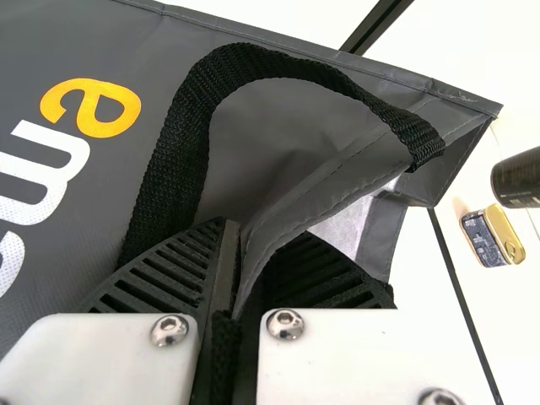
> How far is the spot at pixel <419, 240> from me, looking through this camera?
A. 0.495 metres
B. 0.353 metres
A
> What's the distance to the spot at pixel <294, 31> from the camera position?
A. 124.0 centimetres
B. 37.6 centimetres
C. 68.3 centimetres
B
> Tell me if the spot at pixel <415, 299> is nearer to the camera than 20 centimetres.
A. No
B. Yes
A
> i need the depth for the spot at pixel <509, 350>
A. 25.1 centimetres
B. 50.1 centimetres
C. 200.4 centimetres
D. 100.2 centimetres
B
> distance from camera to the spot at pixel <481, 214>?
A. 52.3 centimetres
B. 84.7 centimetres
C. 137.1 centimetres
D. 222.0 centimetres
A
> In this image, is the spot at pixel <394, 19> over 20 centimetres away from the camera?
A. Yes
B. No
A
